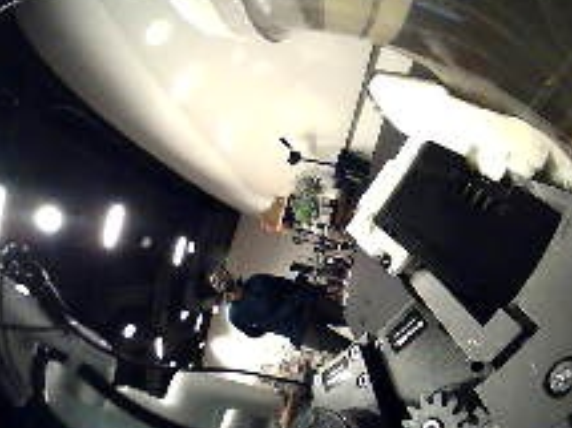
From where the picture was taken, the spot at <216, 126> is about 154.8 cm away.
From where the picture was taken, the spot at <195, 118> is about 151.8 cm away.
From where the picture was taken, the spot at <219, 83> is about 102.3 cm away.
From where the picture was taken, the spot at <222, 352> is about 506.4 cm away.
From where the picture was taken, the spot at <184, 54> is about 83.7 cm away.
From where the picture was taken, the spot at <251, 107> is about 117.0 cm away.
